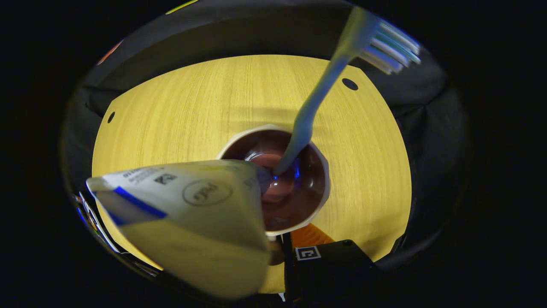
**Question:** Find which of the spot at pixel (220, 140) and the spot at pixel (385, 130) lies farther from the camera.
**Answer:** spot at pixel (385, 130)

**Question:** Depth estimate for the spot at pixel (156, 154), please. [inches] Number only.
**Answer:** 10.4

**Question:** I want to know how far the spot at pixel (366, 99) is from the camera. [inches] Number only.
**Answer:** 13.3

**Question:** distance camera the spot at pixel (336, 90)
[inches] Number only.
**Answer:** 12.9

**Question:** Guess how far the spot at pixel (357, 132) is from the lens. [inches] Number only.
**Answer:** 12.4

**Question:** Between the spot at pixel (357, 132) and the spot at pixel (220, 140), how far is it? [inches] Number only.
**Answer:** 13.7

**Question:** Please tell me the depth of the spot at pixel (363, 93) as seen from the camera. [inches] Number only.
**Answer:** 13.4

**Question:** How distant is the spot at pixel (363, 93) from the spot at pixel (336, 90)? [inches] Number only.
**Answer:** 4.8

